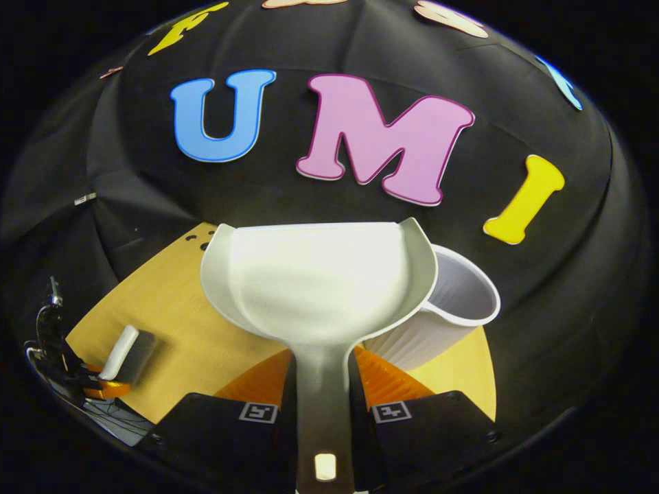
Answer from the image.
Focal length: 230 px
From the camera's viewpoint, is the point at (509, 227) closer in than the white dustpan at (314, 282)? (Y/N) N
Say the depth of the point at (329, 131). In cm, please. 43.4 centimetres
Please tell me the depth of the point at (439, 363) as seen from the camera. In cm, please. 40.9 centimetres
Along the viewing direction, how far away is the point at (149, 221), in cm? 63.5 centimetres
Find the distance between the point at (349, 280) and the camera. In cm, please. 17.7 centimetres
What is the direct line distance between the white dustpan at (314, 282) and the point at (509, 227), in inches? 23.6 inches
